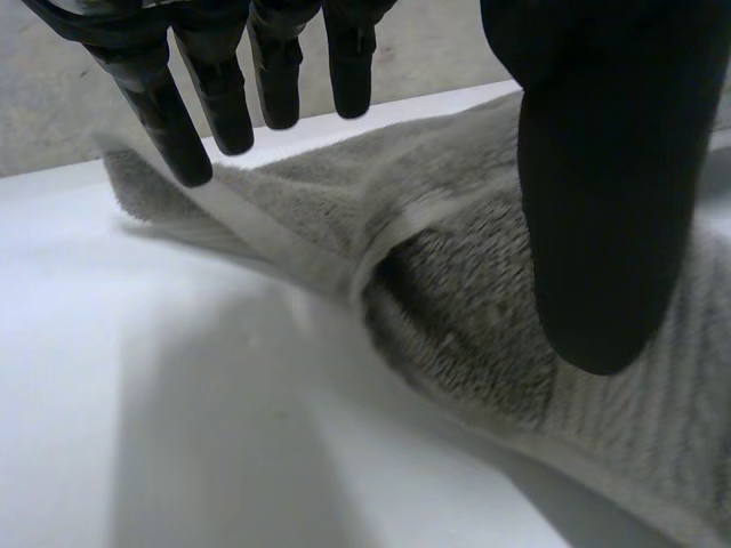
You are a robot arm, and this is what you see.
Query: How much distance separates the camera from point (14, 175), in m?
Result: It's 0.548 m away.
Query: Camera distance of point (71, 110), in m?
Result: About 0.550 m from the camera.
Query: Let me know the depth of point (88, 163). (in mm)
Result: The depth is 566 mm.
